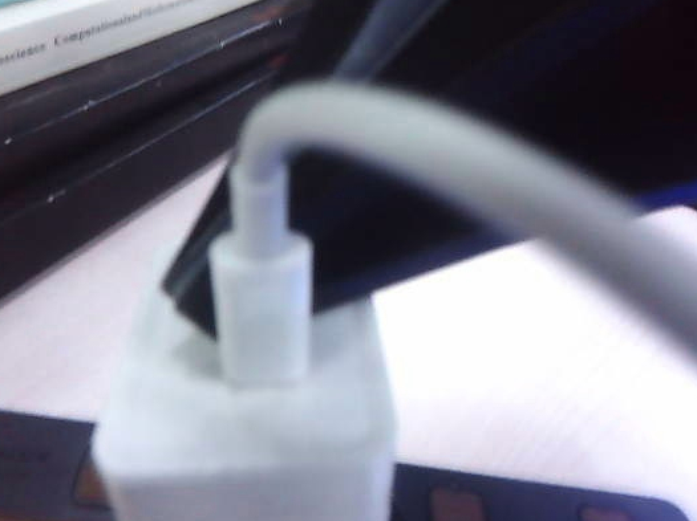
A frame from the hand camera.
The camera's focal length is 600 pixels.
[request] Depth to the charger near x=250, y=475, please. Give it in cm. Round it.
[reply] 7
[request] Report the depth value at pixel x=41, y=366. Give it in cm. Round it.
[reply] 19
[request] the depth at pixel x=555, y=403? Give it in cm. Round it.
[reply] 23
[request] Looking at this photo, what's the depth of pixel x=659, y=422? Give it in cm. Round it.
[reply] 24
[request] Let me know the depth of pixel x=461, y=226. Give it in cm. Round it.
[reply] 7
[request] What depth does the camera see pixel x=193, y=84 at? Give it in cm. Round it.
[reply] 27
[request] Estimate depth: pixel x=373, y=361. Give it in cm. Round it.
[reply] 8
